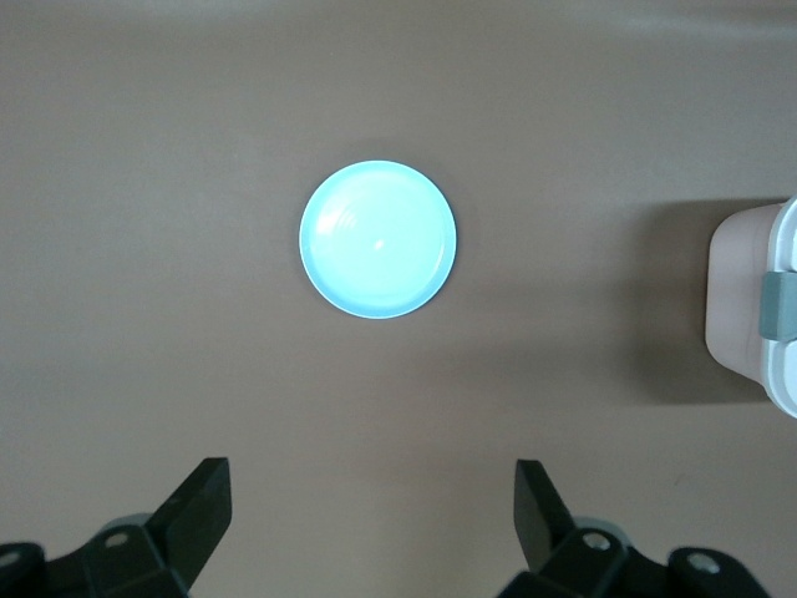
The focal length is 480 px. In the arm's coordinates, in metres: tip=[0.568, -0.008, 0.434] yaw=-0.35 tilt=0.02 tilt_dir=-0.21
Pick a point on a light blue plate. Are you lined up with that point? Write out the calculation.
Light blue plate: pixel (377, 233)
Spot straight below the gripper: (389, 324)
Offset right in the picture ≈ -0.011 m
Offset up in the picture ≈ 0.112 m
Picture right, in the arm's axes = (cos(yaw), sin(yaw)) = (cos(-0.35), sin(-0.35)) = (0.939, -0.343)
Picture up, in the arm's axes = (-sin(yaw), cos(yaw)) = (0.343, 0.939)
Move = offset right · picture right + offset up · picture up = -0.011 · (0.939, -0.343) + 0.112 · (0.343, 0.939) = (0.028, 0.109) m
New position = tip + move = (0.568, -0.008) + (0.028, 0.109) = (0.596, 0.101) m
Length of the move = √(0.028² + 0.109²) = 0.113 m
Lined up (within 0.02 m)? 0.113 ≥ 0.02, so no
